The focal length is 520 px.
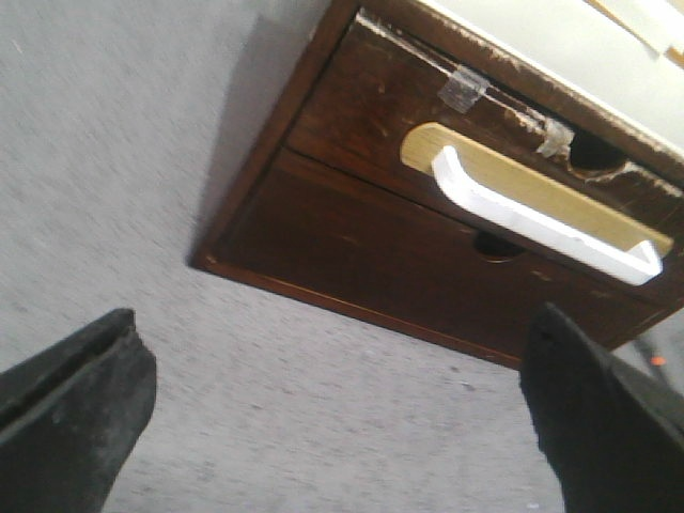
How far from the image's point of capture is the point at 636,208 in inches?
12.50

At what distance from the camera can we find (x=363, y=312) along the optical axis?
37.8 centimetres

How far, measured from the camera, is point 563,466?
8.4cm

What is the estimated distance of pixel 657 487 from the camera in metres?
0.066

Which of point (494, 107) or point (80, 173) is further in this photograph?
point (80, 173)

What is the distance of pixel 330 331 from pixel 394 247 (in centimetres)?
8.0

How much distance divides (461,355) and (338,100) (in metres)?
0.249

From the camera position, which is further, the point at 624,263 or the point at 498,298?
the point at 498,298

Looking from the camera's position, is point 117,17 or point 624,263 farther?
point 117,17

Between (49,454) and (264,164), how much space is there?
228 millimetres

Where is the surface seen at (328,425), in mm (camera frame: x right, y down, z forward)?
(-9, 116, 316)

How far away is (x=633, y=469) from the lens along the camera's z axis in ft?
0.230

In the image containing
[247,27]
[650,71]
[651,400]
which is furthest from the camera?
[247,27]

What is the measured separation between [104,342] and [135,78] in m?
0.412

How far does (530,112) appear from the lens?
0.270m

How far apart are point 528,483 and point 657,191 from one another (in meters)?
0.214

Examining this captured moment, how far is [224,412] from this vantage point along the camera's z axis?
0.288 metres

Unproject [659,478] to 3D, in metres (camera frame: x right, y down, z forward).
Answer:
(0.040, 0.031, 0.066)

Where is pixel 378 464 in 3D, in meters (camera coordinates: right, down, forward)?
(0.022, 0.139, 0.316)

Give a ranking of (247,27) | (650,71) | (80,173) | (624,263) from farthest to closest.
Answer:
1. (247,27)
2. (80,173)
3. (624,263)
4. (650,71)

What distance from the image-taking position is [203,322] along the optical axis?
0.318 m

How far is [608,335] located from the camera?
404mm

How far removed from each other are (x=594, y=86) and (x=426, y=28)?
9.7cm
